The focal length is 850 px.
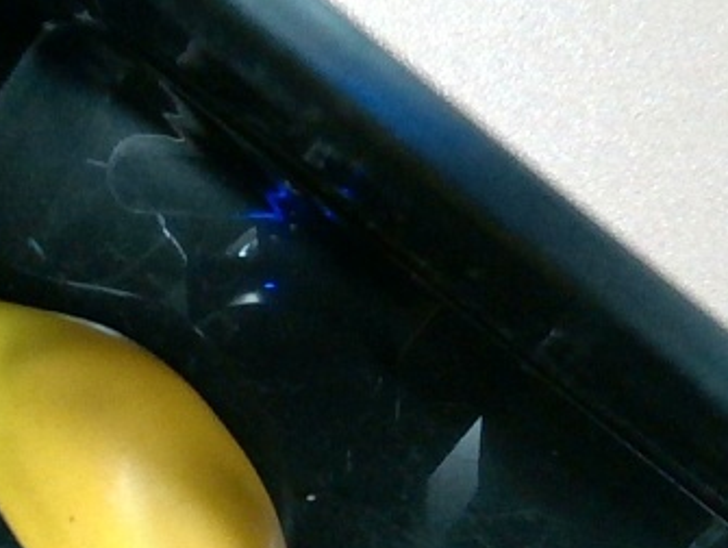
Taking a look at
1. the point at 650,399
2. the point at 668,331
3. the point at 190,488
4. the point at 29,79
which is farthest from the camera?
the point at 29,79

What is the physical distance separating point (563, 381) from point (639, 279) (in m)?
0.068

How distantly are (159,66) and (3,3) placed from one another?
2.5cm

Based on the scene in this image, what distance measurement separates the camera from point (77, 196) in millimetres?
146

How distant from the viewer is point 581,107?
15.3 cm

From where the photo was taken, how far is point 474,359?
154mm

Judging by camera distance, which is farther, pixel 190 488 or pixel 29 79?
pixel 29 79

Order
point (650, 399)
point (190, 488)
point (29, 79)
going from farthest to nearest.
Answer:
point (29, 79) → point (190, 488) → point (650, 399)

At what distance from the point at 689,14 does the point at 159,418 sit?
0.360ft

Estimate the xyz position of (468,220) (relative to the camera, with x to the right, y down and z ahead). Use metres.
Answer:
(0.009, -0.005, 0.077)

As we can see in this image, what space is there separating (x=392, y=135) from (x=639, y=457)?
0.350 feet

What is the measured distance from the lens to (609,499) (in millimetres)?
159

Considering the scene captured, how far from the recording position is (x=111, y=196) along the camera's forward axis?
14.6 centimetres

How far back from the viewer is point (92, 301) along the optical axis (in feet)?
0.486

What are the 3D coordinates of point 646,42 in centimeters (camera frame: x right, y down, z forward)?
(4.7, -3.8, 15.2)

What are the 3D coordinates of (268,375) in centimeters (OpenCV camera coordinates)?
(-1.7, 1.8, 15.2)

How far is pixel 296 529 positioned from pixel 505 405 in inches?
1.77

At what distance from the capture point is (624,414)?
12.4 centimetres

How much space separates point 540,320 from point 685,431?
2.1cm

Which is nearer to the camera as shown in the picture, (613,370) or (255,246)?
(613,370)

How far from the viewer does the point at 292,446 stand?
0.153 metres

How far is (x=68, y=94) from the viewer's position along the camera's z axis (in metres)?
0.143
